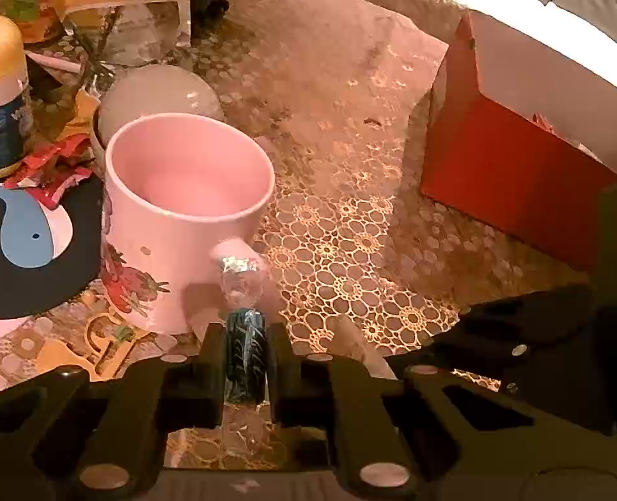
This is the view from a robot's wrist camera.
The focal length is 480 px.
What's the spatial distance between point (516, 175) and the blue-wrapped candy at pixel (246, 344)? The distance separating point (516, 175) and the blue-wrapped candy at pixel (246, 344) is roughly 28.9 centimetres.
What distance separates point (224, 158) from point (378, 259)? A string stretched from point (224, 158) to point (378, 259) would measure 13.9 centimetres.
How far from the camera would you say the blue-wrapped candy at pixel (246, 344) is? The camera sees the blue-wrapped candy at pixel (246, 344) at a depth of 12.7 centimetres.
What is the distance between the camera and point (560, 298)? From the viewpoint of this photo, point (560, 298) is 20.6 centimetres away.
Measure how far point (139, 57) and point (560, 298) are from each other. Point (560, 298) lies at a distance from point (139, 57) of about 30.9 centimetres.
Report the depth difference of point (139, 57) with respect to point (224, 158). Behind point (224, 158), at a greater camera distance, sits point (139, 57), by 6.3 centimetres.
